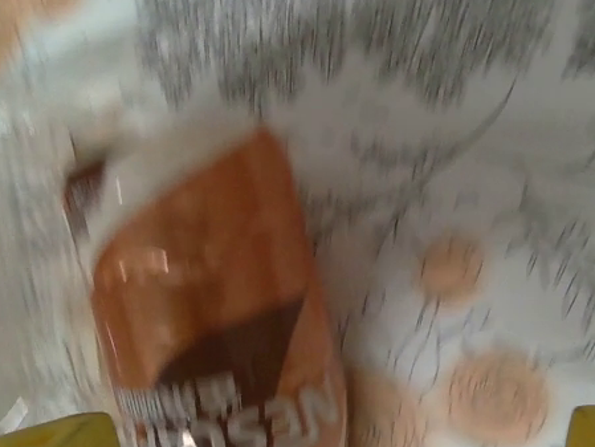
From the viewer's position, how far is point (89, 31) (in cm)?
20.5

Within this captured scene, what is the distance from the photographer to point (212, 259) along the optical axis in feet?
0.370

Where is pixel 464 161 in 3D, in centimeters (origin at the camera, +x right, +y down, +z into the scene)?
(4.9, -1.8, 14.8)

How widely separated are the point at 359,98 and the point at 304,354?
8.3 centimetres

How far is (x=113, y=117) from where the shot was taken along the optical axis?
197mm

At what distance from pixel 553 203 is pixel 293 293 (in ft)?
0.251

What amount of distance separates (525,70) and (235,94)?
0.304ft

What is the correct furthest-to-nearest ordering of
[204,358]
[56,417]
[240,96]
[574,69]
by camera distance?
1. [56,417]
2. [240,96]
3. [574,69]
4. [204,358]

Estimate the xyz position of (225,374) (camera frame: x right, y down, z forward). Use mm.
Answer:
(-15, 32, 111)

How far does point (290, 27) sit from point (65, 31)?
0.096 meters

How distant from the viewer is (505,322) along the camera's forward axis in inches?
5.52

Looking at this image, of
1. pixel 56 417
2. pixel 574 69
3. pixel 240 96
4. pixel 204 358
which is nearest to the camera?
pixel 204 358

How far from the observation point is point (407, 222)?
153 millimetres

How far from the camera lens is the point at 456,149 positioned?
14.9 cm

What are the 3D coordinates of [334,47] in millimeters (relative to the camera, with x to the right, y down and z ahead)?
(12, -56, 166)

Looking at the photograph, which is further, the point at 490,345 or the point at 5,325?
the point at 5,325

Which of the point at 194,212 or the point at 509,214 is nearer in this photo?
the point at 194,212

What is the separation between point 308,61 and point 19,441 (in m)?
0.131

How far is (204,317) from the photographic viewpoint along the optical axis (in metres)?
0.111

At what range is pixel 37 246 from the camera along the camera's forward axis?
207 millimetres

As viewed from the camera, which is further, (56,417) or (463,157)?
(56,417)

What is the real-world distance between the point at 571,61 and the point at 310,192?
0.277 ft

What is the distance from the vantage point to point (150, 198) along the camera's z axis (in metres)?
0.112
